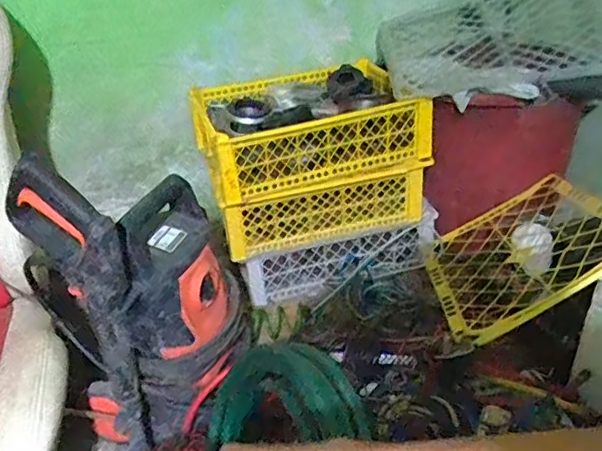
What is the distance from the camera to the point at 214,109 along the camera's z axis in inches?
46.87

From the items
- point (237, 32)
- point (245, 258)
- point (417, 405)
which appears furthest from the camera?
point (237, 32)

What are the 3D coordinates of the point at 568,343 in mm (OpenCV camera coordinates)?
(480, 211, 1013)

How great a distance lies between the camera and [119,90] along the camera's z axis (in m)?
1.204

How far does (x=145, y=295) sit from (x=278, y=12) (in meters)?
0.769

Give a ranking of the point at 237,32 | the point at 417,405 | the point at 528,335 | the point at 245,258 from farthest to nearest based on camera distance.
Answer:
the point at 237,32 > the point at 245,258 > the point at 528,335 > the point at 417,405

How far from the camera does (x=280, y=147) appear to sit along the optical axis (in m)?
1.035

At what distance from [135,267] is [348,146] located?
49.9 cm

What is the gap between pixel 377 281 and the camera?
1095 mm

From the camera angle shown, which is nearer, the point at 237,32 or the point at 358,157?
the point at 358,157

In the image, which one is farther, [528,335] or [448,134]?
[448,134]

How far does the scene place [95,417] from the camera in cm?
91.0

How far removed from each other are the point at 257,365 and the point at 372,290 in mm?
411

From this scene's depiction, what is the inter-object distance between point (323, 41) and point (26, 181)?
812 mm

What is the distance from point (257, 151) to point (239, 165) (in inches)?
1.65

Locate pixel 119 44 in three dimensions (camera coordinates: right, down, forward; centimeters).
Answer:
(-37.7, -37.5, 117.6)

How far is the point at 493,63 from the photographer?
1.089 metres

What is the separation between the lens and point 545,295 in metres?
0.864

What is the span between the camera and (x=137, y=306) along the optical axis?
0.772m

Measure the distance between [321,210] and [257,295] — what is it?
242 millimetres

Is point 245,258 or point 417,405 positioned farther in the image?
point 245,258

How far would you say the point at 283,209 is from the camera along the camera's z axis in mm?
1123

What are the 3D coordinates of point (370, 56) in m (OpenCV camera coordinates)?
(0.157, -0.382, 1.277)
